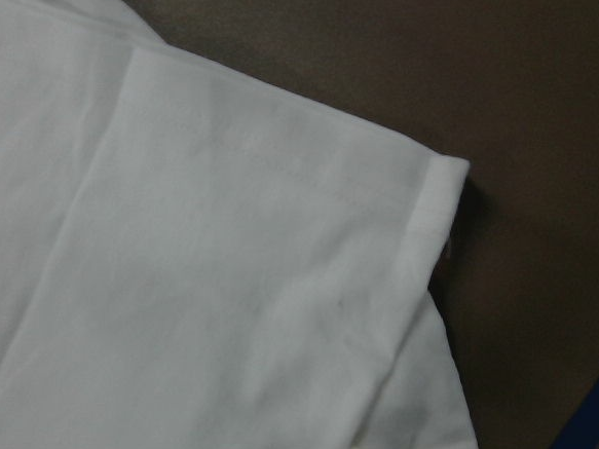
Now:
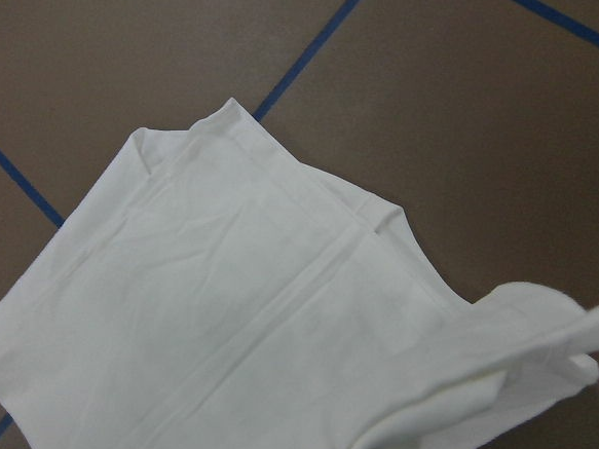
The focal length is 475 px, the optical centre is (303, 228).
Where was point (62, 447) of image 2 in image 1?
out of view
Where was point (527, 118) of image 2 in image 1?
out of view
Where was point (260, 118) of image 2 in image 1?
out of view
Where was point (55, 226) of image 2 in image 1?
out of view
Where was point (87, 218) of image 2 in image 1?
out of view
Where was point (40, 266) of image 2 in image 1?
out of view
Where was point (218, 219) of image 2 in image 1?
out of view
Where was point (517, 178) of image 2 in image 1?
out of view
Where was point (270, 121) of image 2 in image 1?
out of view
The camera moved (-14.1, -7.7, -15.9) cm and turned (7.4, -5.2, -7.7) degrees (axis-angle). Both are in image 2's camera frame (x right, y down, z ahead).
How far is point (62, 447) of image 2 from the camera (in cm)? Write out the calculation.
Same point in image 1: out of view, so can't triangulate
Depth: about 39.4 cm
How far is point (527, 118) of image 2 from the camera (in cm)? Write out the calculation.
Same point in image 1: out of view, so can't triangulate
Depth: about 35.2 cm
